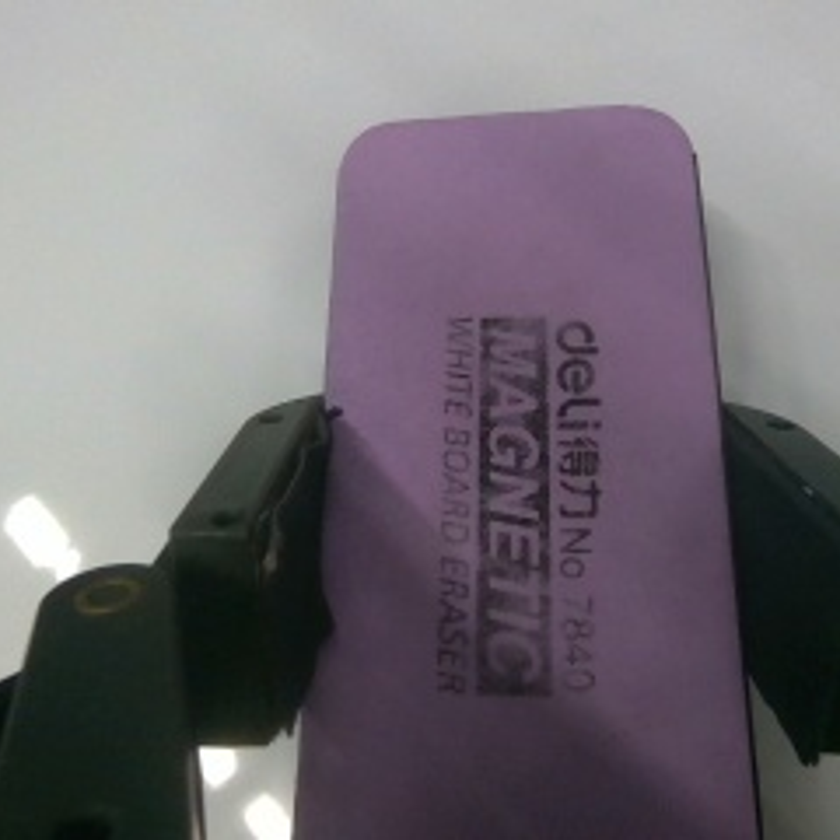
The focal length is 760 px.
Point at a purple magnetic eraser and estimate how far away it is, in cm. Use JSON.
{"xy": [526, 712], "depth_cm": 7.6}
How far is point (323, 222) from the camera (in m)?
0.139
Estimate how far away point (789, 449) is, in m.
0.080
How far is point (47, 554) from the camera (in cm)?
12.6
